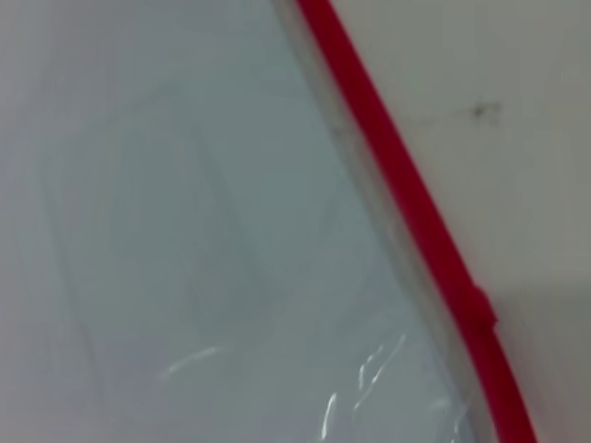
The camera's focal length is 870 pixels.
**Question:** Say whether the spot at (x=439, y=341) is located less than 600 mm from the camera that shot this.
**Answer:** yes

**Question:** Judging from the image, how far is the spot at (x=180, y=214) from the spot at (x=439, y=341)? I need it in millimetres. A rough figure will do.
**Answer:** approx 87 mm

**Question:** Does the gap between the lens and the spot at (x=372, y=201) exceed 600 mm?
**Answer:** no

